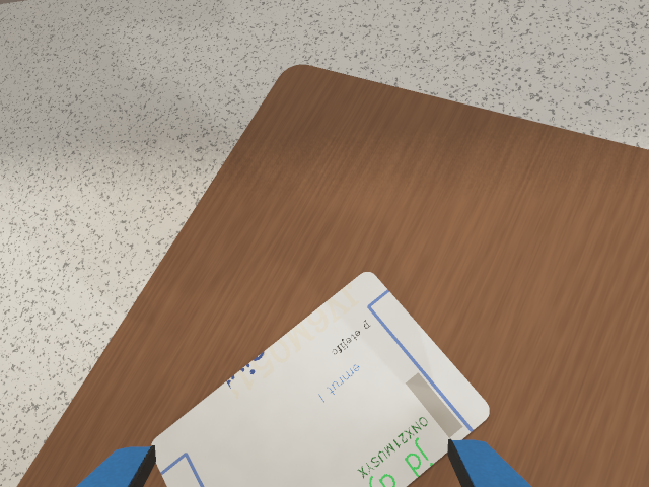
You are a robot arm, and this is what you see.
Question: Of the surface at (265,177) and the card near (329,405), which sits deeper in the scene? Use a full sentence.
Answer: Of the surface at (265,177) and the card near (329,405), the one sitting further away is the surface at (265,177).

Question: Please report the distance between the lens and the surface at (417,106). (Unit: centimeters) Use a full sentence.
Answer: Seen from the camera, the surface at (417,106) lies at a depth of 17.4 centimeters.

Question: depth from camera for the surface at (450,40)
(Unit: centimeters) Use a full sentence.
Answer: The z-distance from the camera to the surface at (450,40) is 18.2 centimeters.

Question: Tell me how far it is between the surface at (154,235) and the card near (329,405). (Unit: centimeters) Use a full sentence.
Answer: A straight line from the surface at (154,235) to the card near (329,405) would be 9.0 centimeters long.

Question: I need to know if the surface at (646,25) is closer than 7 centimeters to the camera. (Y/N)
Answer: N

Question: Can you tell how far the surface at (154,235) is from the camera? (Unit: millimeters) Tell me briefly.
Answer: The depth of the surface at (154,235) is 179 millimeters.

